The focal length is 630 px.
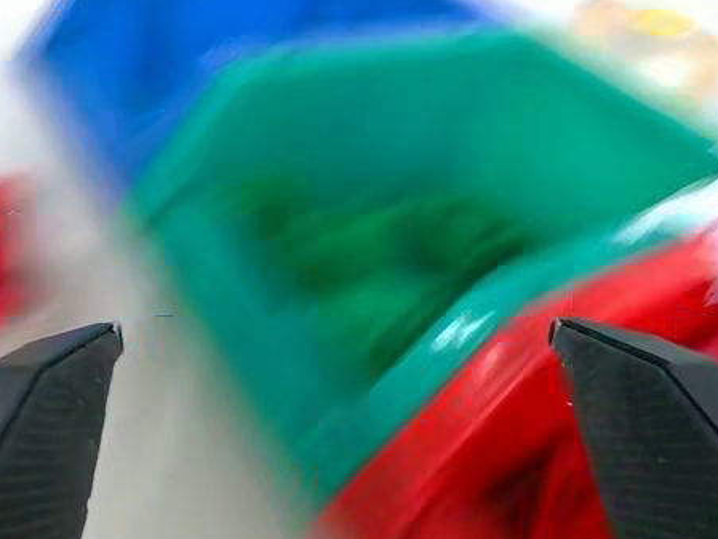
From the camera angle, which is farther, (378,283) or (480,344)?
(378,283)

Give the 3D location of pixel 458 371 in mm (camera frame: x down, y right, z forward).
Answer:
(21, 20, 128)

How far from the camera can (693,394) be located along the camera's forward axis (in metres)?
0.072

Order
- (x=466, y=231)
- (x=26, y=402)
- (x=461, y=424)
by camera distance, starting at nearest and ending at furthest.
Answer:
1. (x=26, y=402)
2. (x=461, y=424)
3. (x=466, y=231)

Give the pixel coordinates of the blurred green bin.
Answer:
[446, 181]

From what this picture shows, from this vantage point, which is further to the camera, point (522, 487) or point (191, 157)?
point (191, 157)

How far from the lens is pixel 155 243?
0.191 metres

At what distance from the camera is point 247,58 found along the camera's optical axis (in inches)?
7.44

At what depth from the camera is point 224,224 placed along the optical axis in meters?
0.185

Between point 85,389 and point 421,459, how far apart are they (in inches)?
2.75

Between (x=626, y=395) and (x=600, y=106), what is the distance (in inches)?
7.61

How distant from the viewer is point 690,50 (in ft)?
1.407

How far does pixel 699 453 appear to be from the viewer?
6.9 cm

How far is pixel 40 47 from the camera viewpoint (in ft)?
0.855

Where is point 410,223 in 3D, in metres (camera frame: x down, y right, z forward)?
(-0.017, 0.019, 0.241)

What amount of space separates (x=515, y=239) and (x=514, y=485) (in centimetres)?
12.1

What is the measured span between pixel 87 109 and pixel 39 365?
0.194 m

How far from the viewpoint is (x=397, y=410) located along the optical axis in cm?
13.1
